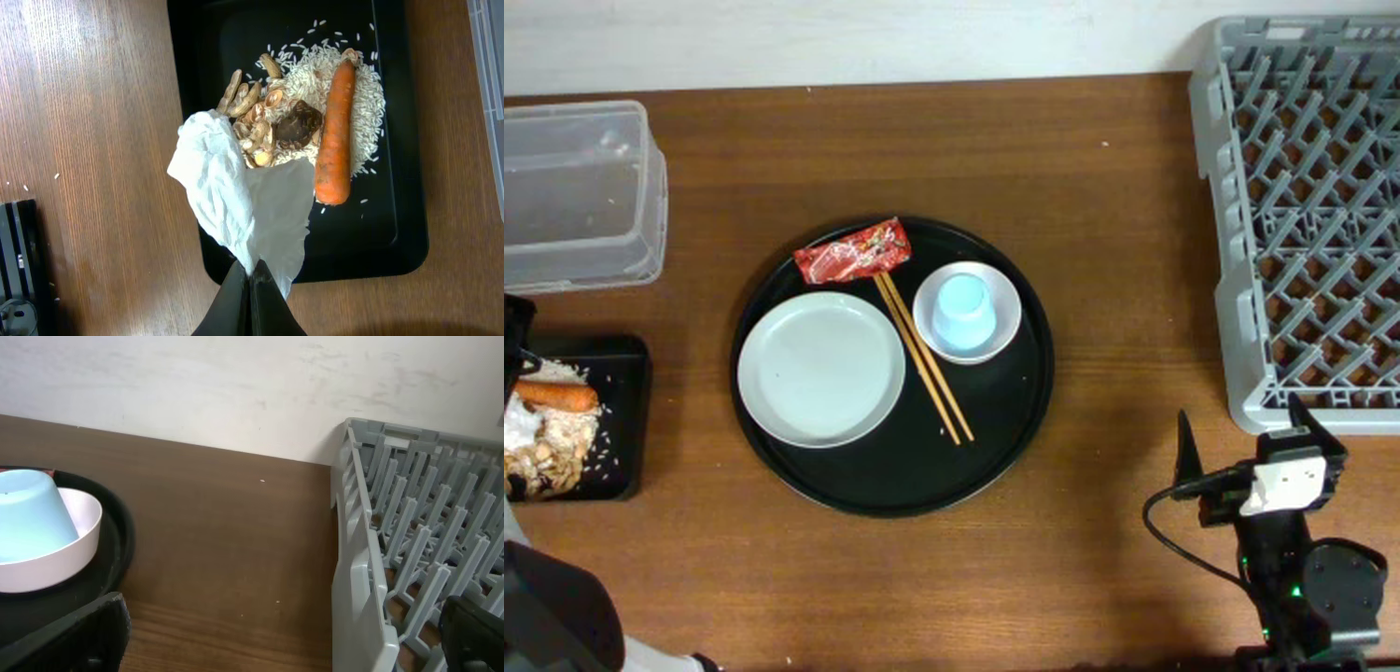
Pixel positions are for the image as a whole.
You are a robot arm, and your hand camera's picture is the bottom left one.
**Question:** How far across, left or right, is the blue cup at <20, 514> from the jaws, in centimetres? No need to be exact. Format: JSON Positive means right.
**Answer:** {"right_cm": -21}

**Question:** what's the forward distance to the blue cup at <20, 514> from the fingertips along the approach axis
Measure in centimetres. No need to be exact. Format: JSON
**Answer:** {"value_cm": 15}

